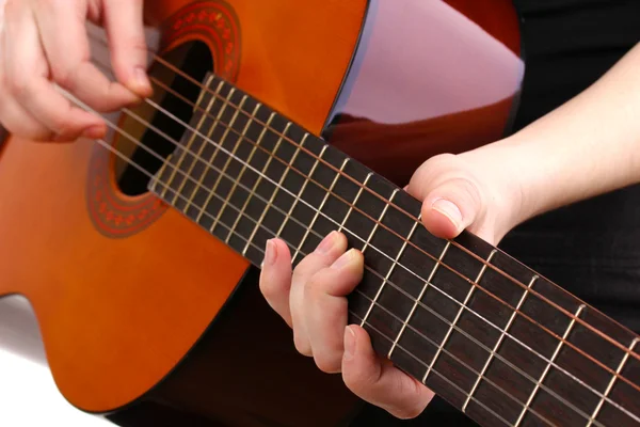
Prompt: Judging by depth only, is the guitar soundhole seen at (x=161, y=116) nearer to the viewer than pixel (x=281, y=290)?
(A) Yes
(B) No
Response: B

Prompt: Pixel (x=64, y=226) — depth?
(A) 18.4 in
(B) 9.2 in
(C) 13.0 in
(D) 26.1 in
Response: A

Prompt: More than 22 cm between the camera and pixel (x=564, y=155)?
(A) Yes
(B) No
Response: A

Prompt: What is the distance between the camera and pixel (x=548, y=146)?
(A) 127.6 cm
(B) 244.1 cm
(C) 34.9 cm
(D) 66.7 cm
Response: C

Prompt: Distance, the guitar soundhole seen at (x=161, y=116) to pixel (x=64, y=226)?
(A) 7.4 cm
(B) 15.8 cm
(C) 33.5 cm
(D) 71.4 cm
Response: A

